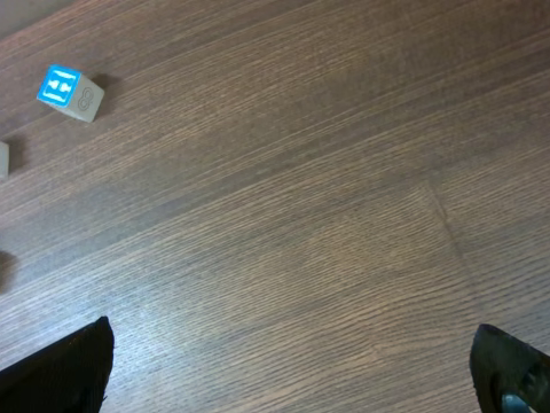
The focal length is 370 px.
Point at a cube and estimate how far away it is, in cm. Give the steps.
Pixel: (70, 93)
Endpoints: (63, 111), (81, 73)
Size in the image = √((81 - 63)² + (111 - 73)²) = 42 px
Physical size ≈ 3.3 cm
Distance from the camera = focal length × physical size / size in the image = 370 × 3.3 / 42 = 29.1 cm
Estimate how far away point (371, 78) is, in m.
0.283
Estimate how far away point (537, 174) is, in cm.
25.1
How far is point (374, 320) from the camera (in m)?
0.248
